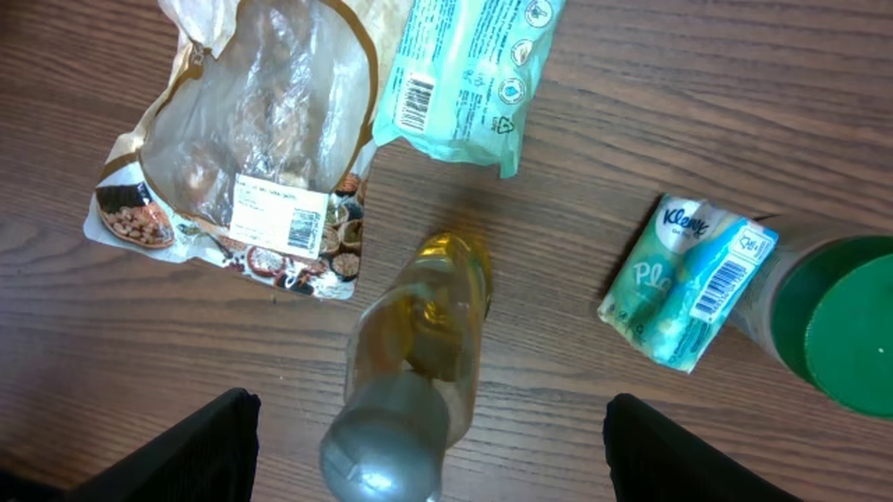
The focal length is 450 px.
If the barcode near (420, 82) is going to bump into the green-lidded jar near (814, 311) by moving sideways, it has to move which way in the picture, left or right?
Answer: Right
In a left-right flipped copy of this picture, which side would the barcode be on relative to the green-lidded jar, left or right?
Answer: Right
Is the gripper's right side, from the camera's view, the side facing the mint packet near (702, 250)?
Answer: Yes
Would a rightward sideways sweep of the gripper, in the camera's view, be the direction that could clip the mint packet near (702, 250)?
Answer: Yes
